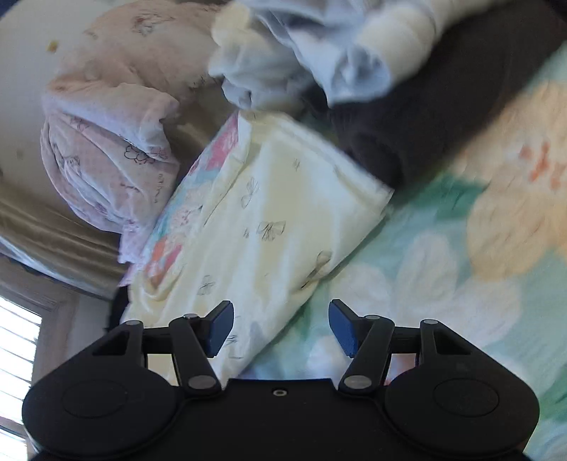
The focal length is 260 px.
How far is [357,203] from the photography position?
0.17 meters

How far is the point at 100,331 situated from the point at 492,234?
1.53m

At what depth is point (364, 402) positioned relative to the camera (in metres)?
0.05

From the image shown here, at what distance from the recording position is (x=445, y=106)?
0.12 metres

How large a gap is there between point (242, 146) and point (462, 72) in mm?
270

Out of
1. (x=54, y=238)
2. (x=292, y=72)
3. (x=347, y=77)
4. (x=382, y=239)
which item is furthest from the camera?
(x=54, y=238)

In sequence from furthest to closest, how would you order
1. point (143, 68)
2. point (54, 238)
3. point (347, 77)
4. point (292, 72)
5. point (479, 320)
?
1. point (54, 238)
2. point (143, 68)
3. point (292, 72)
4. point (347, 77)
5. point (479, 320)

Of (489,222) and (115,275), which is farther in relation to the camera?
(115,275)

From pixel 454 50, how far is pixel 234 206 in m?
0.30

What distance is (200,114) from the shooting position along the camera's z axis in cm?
75.8

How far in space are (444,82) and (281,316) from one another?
207 millimetres

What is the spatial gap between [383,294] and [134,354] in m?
0.15

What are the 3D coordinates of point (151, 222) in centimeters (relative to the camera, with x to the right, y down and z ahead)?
(-35.6, -6.4, 68.1)

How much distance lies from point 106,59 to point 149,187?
0.44 metres

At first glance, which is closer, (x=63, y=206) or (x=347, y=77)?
(x=347, y=77)

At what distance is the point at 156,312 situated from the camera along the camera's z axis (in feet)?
1.24

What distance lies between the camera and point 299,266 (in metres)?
0.20

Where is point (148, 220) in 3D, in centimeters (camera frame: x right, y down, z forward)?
(-36.4, -6.9, 67.5)

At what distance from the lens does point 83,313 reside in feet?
3.63

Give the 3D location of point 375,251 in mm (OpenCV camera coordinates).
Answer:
(72, 5, 186)

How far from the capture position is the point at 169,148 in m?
0.65

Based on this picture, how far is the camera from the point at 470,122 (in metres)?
0.13

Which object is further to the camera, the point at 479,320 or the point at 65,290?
the point at 65,290
